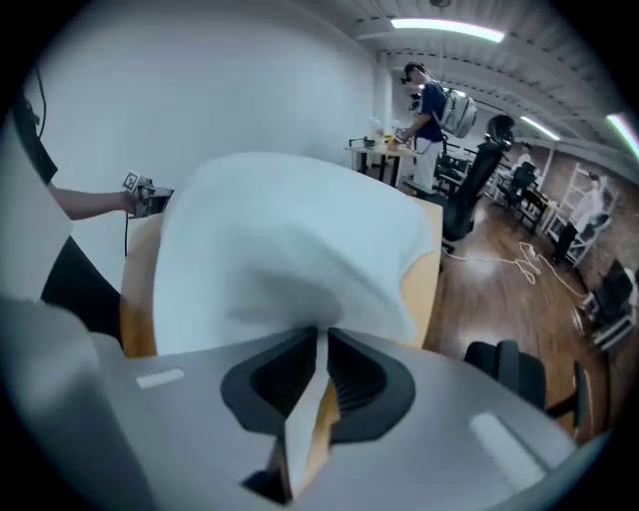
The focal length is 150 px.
Relative to the camera, the spot at pixel (x=337, y=149) sits at a depth of 2.21 m.
Comparing the spot at pixel (x=420, y=150) with the spot at pixel (x=363, y=124), the object at greater depth is the spot at pixel (x=363, y=124).
The spot at pixel (x=293, y=119) and the spot at pixel (x=333, y=156) are 1.02 m apart.
